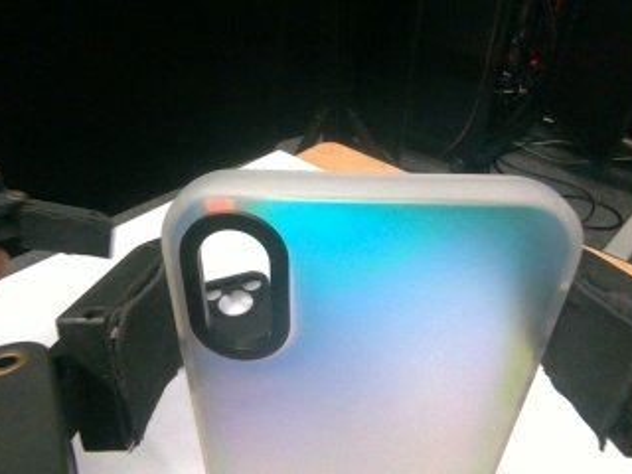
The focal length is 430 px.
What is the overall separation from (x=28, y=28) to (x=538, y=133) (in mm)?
1970

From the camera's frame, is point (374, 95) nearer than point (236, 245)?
No

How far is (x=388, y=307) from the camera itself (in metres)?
0.07

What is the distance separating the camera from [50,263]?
0.42m

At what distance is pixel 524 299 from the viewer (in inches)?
2.86

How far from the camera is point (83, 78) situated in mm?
948

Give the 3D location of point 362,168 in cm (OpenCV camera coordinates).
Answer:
(6.3, -9.3, 58.5)

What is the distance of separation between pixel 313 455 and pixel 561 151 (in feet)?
6.88

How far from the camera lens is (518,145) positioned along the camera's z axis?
6.267 ft

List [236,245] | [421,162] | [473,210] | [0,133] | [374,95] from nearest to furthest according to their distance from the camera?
1. [473,210]
2. [236,245]
3. [0,133]
4. [374,95]
5. [421,162]

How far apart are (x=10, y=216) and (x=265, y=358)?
174mm

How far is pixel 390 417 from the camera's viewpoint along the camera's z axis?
0.278ft

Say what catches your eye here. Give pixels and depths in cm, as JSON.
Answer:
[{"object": "frosted translucent phone case", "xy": [368, 297], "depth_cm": 7.2}]

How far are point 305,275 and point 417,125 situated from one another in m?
1.65

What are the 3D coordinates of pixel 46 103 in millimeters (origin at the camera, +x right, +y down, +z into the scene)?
(-577, -285, 905)

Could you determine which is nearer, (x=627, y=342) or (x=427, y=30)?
(x=627, y=342)

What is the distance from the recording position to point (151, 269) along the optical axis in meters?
0.08

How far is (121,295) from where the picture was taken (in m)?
0.07
